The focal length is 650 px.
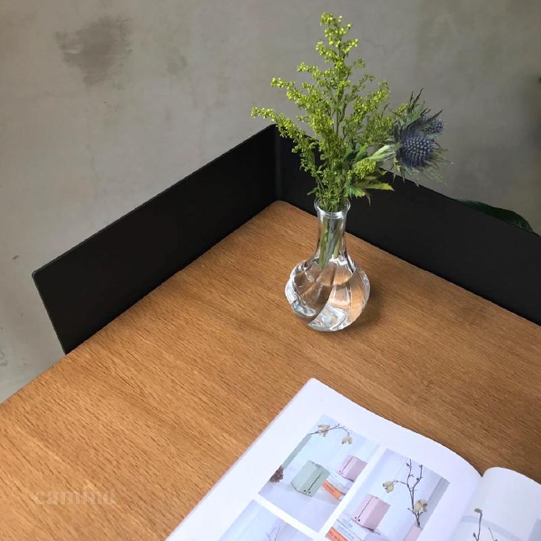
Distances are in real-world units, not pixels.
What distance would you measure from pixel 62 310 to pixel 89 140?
0.43 metres

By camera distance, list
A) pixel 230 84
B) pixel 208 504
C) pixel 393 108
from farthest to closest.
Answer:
1. pixel 393 108
2. pixel 230 84
3. pixel 208 504

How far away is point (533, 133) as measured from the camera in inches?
77.5

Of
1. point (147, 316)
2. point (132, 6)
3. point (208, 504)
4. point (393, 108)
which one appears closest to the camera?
point (208, 504)

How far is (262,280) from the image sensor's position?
0.96m

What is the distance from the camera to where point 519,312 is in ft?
3.00

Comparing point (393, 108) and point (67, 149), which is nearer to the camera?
point (67, 149)

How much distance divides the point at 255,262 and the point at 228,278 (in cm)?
5

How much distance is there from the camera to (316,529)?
0.69 metres

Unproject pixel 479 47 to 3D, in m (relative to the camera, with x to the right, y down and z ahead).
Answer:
(0.54, -0.58, 1.69)

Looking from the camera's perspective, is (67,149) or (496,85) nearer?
(67,149)

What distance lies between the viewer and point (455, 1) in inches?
61.7

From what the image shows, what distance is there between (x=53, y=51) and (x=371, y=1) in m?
0.72

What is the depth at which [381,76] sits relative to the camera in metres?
1.56

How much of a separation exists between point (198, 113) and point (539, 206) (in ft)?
4.09

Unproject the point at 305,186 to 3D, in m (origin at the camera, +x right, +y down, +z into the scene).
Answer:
(0.06, -0.14, 1.05)

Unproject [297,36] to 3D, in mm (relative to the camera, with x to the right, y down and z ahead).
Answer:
(56, -480, 1339)

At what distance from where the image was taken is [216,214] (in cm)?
101

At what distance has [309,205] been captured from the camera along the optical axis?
1069mm

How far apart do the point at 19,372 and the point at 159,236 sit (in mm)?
609

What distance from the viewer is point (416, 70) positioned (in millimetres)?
1623

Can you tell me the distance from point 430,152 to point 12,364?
0.99 m

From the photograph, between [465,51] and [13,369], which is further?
[465,51]
